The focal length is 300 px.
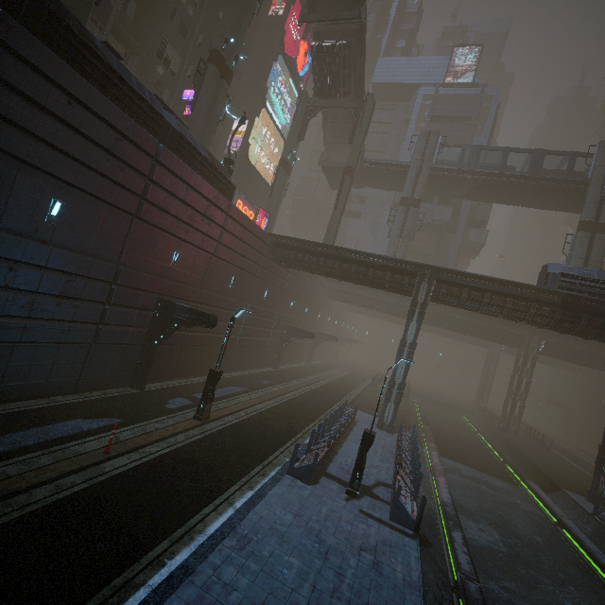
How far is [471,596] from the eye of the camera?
8883 mm

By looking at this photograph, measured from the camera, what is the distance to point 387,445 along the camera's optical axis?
18.7 meters

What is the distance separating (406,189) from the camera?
33688mm

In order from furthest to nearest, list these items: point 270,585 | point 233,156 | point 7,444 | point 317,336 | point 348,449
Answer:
point 317,336 > point 233,156 > point 348,449 > point 7,444 > point 270,585

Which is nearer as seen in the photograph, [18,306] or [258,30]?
[18,306]

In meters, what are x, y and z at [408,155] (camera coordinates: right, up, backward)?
(17.22, 23.80, -48.97)

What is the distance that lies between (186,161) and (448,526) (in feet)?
69.1

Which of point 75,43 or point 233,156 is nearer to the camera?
point 75,43

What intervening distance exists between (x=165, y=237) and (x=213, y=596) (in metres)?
14.5

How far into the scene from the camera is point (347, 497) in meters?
11.5

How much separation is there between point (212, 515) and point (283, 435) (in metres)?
7.27

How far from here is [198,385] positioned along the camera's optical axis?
1950cm

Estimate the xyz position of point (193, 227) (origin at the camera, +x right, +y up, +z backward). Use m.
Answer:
(-6.20, 4.27, -17.19)

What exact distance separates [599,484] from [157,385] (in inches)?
1115

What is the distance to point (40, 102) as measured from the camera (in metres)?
9.70

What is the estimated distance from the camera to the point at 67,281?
11789 millimetres

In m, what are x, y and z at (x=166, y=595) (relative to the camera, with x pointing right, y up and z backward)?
(-2.69, -5.81, -6.01)

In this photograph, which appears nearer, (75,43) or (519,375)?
(75,43)

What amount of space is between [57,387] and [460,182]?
131 ft

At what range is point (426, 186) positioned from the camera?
124ft

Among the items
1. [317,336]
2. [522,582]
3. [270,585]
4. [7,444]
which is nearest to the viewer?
[270,585]

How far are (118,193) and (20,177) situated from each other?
10.7 ft

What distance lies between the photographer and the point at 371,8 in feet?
212
